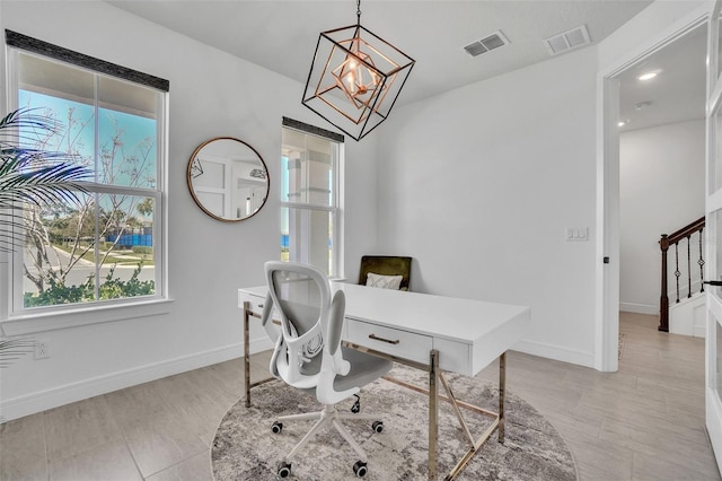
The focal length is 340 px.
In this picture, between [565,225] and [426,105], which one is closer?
[565,225]

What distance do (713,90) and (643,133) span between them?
3960mm

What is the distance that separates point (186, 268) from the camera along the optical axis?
2785 mm

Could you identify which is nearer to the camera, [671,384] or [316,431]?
[316,431]

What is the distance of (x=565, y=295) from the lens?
3.04 metres

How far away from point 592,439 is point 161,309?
9.79 ft

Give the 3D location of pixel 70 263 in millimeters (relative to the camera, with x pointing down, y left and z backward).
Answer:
(159, 1996, -2320)

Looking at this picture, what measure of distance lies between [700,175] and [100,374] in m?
6.90

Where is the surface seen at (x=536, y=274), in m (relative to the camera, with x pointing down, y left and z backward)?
(0.33, -1.66, -3.20)

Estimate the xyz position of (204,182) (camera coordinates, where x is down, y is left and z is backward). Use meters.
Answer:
(-0.50, 1.34, -2.89)

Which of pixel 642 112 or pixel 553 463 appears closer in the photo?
pixel 553 463

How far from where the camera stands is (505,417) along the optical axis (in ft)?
6.80

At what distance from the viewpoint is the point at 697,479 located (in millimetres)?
1552

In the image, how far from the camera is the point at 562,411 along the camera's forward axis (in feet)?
7.07

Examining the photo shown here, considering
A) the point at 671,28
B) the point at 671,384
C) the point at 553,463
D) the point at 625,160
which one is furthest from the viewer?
the point at 625,160

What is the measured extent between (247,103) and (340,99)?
1259 millimetres

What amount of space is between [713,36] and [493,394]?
2.41 meters

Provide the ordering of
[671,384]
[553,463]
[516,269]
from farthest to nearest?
[516,269], [671,384], [553,463]

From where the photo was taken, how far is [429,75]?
3.39m

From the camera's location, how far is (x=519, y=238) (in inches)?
130

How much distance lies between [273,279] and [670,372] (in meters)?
3.29

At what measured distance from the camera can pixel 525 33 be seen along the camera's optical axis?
8.85 feet

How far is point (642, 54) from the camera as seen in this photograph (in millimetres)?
2396
